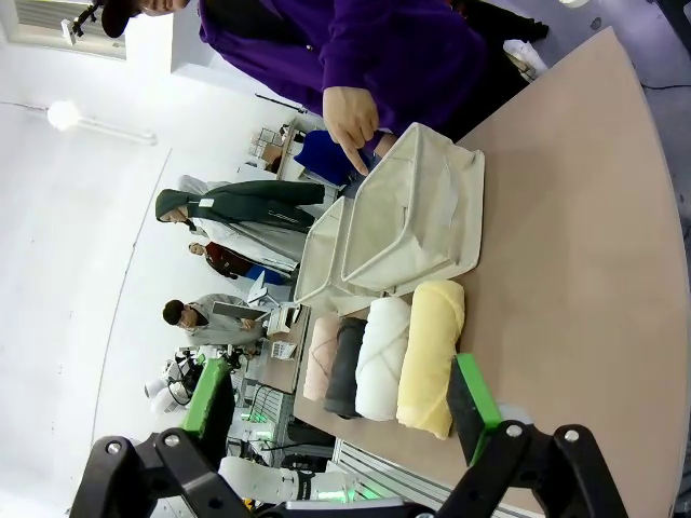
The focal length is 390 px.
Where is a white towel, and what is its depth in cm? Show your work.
Location: (384, 340)
Edge pixels: (371, 418), (391, 297)
Size in pixels = sqrt((391 - 371)**2 + (418 - 297)**2) = 123 px
Physical size ~ 21.3 cm
Depth = focal length * physical size / size in pixels = 390 * 21.3 / 123 = 67.5 cm
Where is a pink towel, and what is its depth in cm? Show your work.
Location: (322, 358)
Edge pixels: (311, 399), (331, 313)
Size in pixels = sqrt((331 - 311)**2 + (399 - 313)**2) = 88 px
Physical size ~ 23.5 cm
Depth = focal length * physical size / size in pixels = 390 * 23.5 / 88 = 104.1 cm
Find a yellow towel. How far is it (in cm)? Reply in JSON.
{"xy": [437, 315], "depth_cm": 54.0}
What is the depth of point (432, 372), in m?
0.52
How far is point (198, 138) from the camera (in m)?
4.37
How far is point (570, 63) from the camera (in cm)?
45.4
